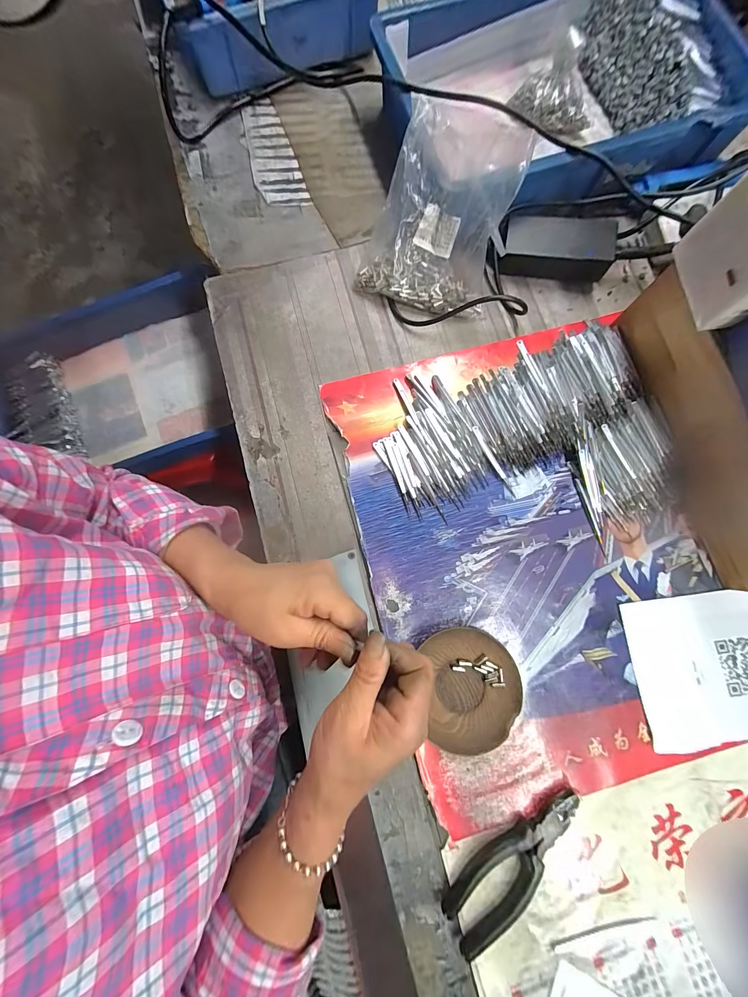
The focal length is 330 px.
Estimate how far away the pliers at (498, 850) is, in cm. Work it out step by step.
Edge pixels: (580, 799), (459, 945)
True size across the view ≈ 18.2 cm
Size in pixels = sqrt((580 - 459)^2 + (945 - 799)^2) = 190 px
Distance = focal length * true size / size in pixels = 330 * 18.2 / 190 = 31.6 cm
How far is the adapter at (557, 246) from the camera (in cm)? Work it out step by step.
Edge pixels: (497, 249), (615, 254)
True size across the view ≈ 15.1 cm
Size in pixels = sqrt((615 - 497)^2 + (254 - 249)^2) = 118 px
Distance = focal length * true size / size in pixels = 330 * 15.1 / 118 = 42.2 cm
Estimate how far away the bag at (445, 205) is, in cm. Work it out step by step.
Edge pixels: (477, 106), (409, 306)
True size across the view ≈ 24.4 cm
Size in pixels = sqrt((477 - 409)^2 + (306 - 106)^2) = 211 px
Distance = focal length * true size / size in pixels = 330 * 24.4 / 211 = 38.2 cm
